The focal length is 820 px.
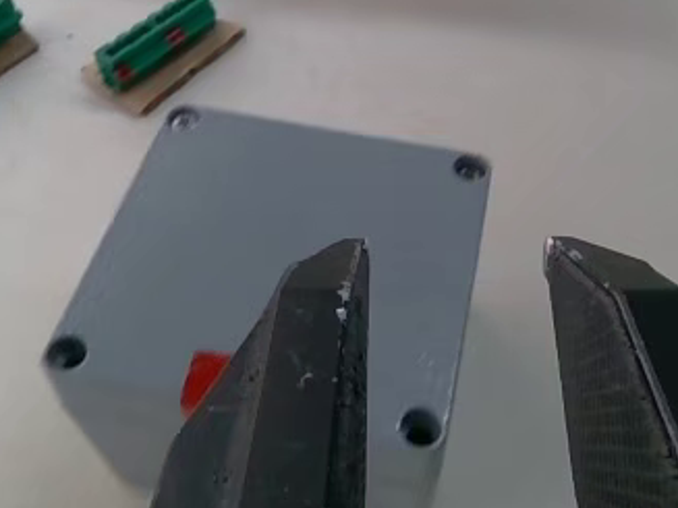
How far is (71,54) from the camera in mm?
274

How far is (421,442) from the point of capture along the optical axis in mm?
141

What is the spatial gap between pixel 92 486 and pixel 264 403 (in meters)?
0.136

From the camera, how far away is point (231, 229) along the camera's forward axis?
165 mm

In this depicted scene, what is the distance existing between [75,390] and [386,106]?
0.143 meters

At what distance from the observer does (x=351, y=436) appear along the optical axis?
7.0cm

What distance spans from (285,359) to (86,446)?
0.453ft

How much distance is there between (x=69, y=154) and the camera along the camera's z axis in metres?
0.249

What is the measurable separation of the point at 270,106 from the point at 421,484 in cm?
14.6

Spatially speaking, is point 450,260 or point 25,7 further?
point 25,7

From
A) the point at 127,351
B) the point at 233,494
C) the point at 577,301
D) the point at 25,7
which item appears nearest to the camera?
the point at 233,494

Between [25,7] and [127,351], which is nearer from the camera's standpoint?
[127,351]

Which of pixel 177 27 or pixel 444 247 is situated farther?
pixel 177 27

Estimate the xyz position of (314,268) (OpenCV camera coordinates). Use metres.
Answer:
(-0.003, 0.001, 0.088)

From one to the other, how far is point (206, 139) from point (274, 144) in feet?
0.049

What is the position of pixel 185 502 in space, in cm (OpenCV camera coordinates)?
(-1.2, 1.9, 6.4)

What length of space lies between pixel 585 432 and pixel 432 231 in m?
0.081

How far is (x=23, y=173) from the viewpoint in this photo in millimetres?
245

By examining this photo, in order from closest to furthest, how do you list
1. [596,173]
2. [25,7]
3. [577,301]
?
[577,301]
[596,173]
[25,7]

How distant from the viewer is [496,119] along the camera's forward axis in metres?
0.253

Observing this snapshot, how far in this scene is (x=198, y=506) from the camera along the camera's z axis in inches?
2.49

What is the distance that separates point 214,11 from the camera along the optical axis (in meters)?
0.285

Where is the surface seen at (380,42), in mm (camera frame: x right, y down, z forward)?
(14, -72, 275)
